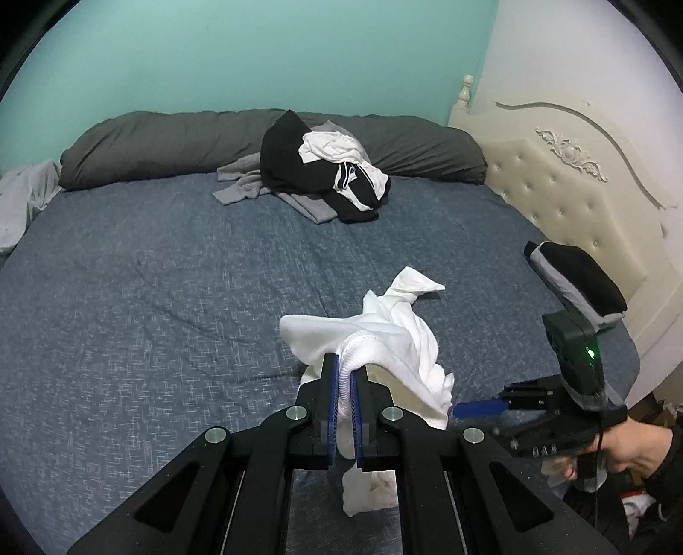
### Can you tell if the spot at pixel (222,237) is more than 70 centimetres away from the camera? (Y/N)
N

### How much farther than the spot at pixel (303,203) is the spot at pixel (222,98) from the camera? A rough figure will do.
About 16 centimetres

### nearer the camera? the spot at pixel (301,427) or the spot at pixel (132,322)
The spot at pixel (301,427)

### In three-dimensional space, how far apart are the spot at pixel (222,98) and the spot at pixel (303,203)? A rough figure will do.
About 74 centimetres

### Depth reading at the spot at pixel (286,147)? A rough figure will do.
About 69 centimetres

### What distance is the spot at pixel (340,162) from the camera at? A rough figure will do.
About 70 centimetres

